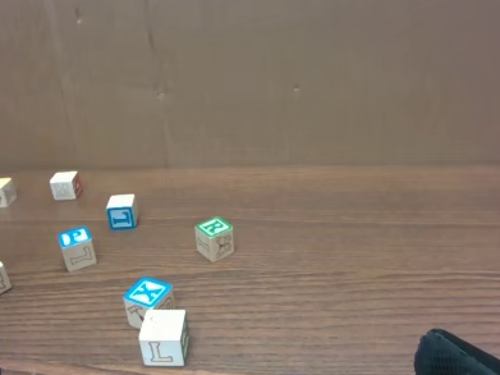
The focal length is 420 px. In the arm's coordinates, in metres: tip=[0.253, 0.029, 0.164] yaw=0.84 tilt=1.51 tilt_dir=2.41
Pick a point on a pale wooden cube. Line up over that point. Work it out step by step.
Pale wooden cube: pixel (164, 332)
Where the gripper would land: below the image
Error right in the image ≈ -0.050 m
Error up in the image ≈ 0.150 m
Image right, in the arm's axes = (cos(yaw), sin(yaw)) = (cos(0.84), sin(0.84)) = (0.667, 0.745)
Image up, in the arm's axes = (-sin(yaw), cos(yaw)) = (-0.745, 0.667)
Move = error right × image right + error up × image up = -0.050 × (0.667, 0.745) + 0.150 × (-0.745, 0.667) = (-0.145, 0.063) m
New position = tip + move = (0.253, 0.029) + (-0.145, 0.063) = (0.108, 0.092) m
Length of the move = √((-0.145)² + 0.063²) = 0.158 m
Lined up already (within 0.02 m)? 0.158 ≥ 0.02, so no
